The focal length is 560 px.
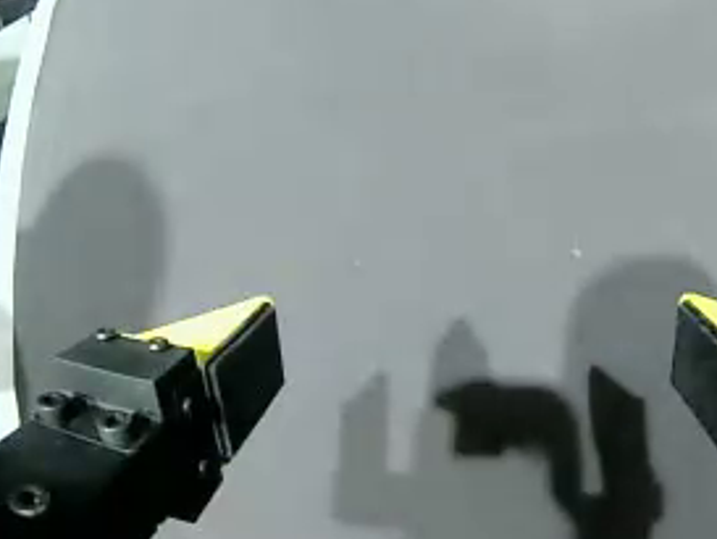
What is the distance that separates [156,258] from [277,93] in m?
0.116

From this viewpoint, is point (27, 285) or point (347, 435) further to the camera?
point (27, 285)

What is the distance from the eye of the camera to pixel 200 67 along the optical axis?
1.058ft

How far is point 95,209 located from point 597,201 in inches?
11.40

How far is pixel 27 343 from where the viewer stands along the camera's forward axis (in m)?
0.326

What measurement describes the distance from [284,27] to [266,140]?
7.5 cm

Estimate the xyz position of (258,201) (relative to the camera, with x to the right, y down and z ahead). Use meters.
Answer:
(-0.052, -0.034, 0.287)

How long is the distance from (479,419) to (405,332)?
5.0cm

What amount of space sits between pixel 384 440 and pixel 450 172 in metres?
0.128

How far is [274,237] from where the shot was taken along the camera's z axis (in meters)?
0.279

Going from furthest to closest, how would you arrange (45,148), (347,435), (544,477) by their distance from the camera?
(45,148) > (347,435) > (544,477)

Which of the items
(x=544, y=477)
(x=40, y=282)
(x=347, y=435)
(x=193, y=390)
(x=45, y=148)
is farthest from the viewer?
(x=45, y=148)

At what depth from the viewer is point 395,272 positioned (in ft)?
0.838

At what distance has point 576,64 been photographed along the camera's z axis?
24.5cm

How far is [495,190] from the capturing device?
247 mm

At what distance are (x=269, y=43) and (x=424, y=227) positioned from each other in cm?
15.1

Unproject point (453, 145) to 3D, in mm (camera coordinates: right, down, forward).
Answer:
(45, -59, 258)

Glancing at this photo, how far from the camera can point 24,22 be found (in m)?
0.794

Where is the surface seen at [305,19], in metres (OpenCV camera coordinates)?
(-0.035, -0.144, 0.304)

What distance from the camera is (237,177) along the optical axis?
11.59 inches

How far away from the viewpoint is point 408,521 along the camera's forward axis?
0.231 meters

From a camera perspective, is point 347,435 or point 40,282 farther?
point 40,282

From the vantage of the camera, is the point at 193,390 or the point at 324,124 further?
the point at 324,124
